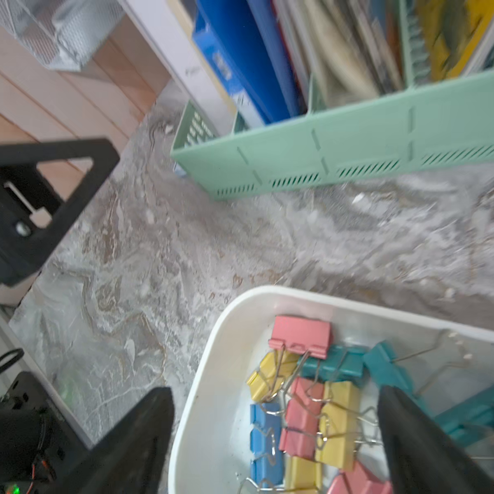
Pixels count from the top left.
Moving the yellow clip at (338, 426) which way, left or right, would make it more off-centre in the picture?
right

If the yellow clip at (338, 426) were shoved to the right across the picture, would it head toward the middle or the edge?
the edge

